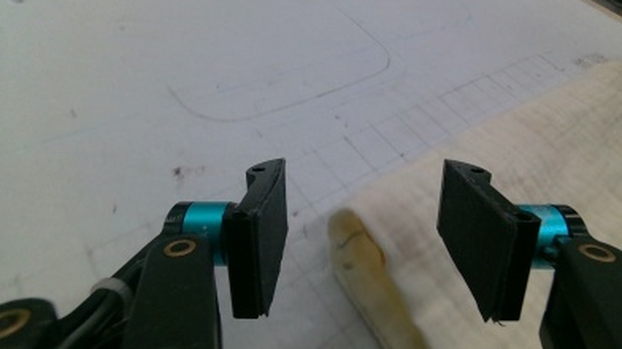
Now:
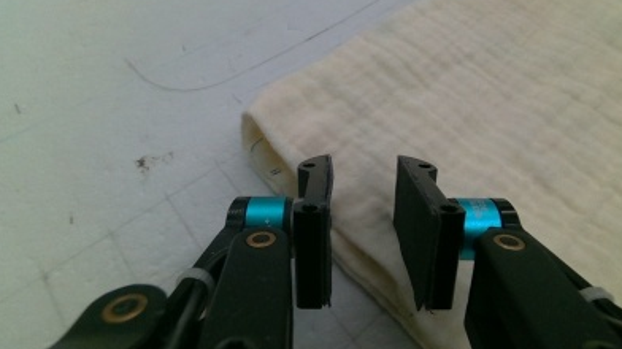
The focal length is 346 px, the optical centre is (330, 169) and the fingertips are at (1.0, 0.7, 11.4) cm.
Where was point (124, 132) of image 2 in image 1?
[164, 145]
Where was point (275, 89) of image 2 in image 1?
[290, 130]
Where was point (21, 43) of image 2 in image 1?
[80, 61]
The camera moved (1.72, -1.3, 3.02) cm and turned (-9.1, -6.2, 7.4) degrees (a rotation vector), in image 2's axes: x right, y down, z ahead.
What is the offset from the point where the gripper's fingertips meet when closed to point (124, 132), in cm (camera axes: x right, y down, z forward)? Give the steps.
Same point in image 1: (164, 145)
Lens distortion: small
With the camera's turn undone = (164, 145) rotated by (9.1, 6.2, -7.4) degrees = (200, 110)
Shift in x = 200 - 124 = 76 px
Pixels from centre = 200 - 330 = -130 px
Depth = (focal length × move right - pixels from centre × move ahead) / shift = (346 × 1.72 - (-130) × 3.02) / 76 = (595.12 - (-392.6)) / 76 = 987.72 / 76 = 13.0 cm
Right of the camera = (x - centre x) × depth / focal length = (124 - 330) × 13.0 / 346 = -7.7 cm
Down from the camera = (y - centre y) × depth / focal length = (132 - 169) × 13.0 / 346 = -1.4 cm
Offset = (right, down, depth) - fingertips = (-7.7, -1.4, 13.0) - (1.0, 0.7, 11.4) = (-8.7, -2.1, 1.6) cm
Between the fingers? no
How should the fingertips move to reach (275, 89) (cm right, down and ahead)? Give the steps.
Same point in image 1: (290, 130)
Lens distortion: small
With the camera's turn undone = (290, 130) rotated by (9.1, 6.2, -7.4) degrees = (319, 77)
Shift in x = 319 - 275 = 44 px
Pixels from centre = 319 - 330 = -11 px
Depth = (focal length × move right - pixels from centre × move ahead) / shift = (346 × 1.72 - (-11) × 3.02) / 44 = (595.12 - (-33.22)) / 44 = 628.34 / 44 = 14.3 cm
Right of the camera = (x - centre x) × depth / focal length = (275 - 330) × 14.3 / 346 = -2.3 cm
Down from the camera = (y - centre y) × depth / focal length = (89 - 169) × 14.3 / 346 = -3.3 cm
Offset = (right, down, depth) - fingertips = (-2.3, -3.3, 14.3) - (1.0, 0.7, 11.4) = (-3.3, -4.0, 2.9) cm
Between the fingers? no
